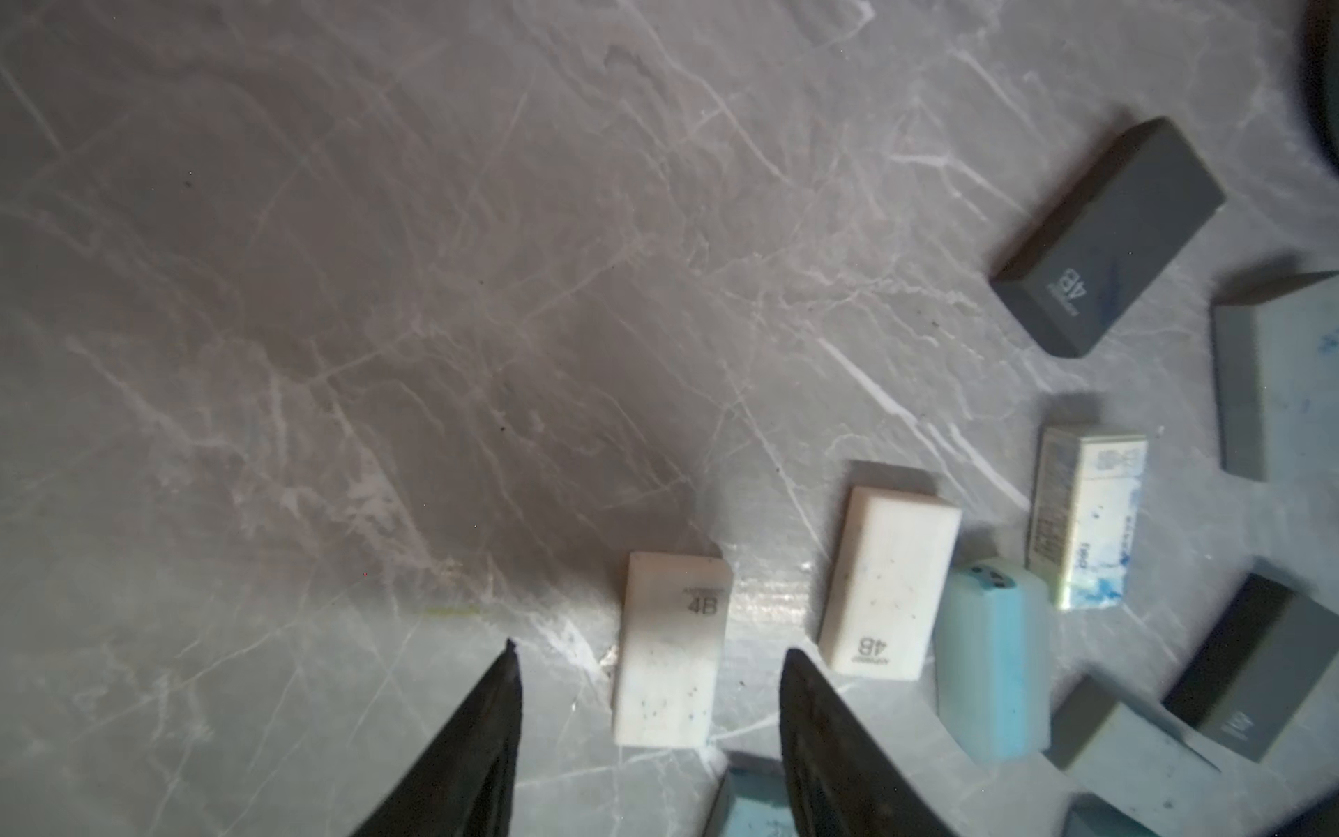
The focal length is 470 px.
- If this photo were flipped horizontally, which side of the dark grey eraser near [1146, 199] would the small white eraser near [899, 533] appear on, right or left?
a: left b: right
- b
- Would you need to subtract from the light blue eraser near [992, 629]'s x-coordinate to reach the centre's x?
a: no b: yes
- b
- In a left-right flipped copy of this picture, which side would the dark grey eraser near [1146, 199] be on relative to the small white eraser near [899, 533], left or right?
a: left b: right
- a
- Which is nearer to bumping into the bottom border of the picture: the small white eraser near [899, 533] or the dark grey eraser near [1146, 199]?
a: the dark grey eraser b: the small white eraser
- b
